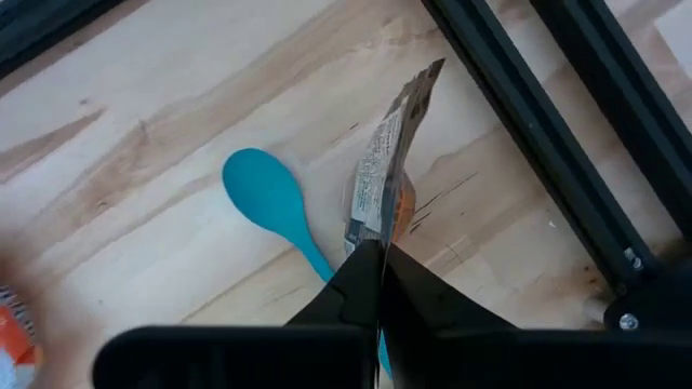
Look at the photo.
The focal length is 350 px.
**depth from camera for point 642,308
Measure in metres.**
0.187 metres

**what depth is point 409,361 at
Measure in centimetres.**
7.1 centimetres

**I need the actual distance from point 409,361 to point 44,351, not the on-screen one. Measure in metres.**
0.241 metres

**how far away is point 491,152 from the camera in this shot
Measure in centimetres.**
21.1 centimetres

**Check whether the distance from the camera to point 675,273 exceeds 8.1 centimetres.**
yes

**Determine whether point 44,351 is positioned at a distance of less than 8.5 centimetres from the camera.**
no

